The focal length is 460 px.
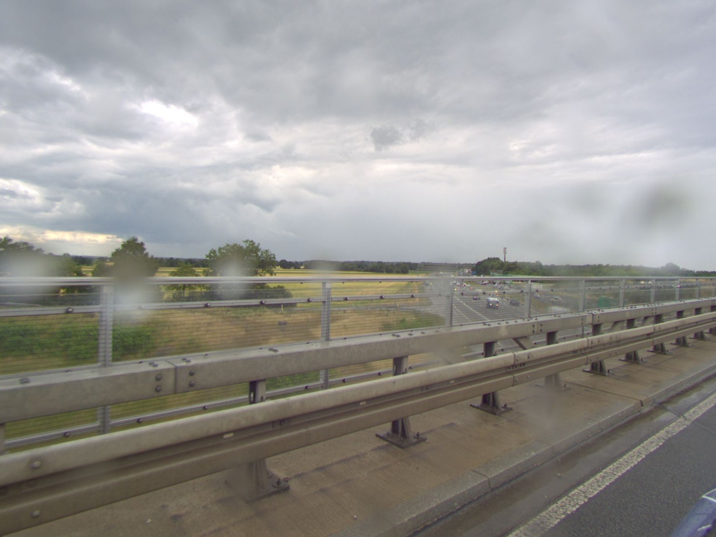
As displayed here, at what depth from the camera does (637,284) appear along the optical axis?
10468 mm

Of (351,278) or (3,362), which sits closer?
(351,278)

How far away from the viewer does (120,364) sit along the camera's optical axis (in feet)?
183

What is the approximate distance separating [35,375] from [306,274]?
57.8 meters

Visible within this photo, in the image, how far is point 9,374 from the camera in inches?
1976

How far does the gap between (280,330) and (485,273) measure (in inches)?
2430

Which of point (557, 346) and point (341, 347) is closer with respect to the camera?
point (557, 346)

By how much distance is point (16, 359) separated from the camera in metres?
56.3

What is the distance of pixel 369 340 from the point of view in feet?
174

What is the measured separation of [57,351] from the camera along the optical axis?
59155 mm

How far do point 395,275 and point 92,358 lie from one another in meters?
64.3

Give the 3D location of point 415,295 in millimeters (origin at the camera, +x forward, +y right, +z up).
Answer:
(5333, 656, -296)

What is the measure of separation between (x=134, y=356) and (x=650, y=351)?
197 feet

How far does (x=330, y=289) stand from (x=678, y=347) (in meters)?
7.39

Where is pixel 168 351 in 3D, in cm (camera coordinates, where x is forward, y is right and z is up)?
(5606, -2318, -980)

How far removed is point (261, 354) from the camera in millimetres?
48221

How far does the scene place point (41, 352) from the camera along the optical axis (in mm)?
59260

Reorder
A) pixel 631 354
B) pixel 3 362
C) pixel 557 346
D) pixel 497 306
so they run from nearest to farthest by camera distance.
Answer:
pixel 497 306 → pixel 631 354 → pixel 557 346 → pixel 3 362

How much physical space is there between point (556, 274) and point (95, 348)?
6598 cm

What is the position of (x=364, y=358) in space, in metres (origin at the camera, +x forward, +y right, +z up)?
(44.99, 0.65, -8.42)

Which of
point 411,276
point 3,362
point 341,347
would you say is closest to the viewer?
point 411,276

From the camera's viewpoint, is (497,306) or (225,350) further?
(225,350)

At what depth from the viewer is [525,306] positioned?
6.99m
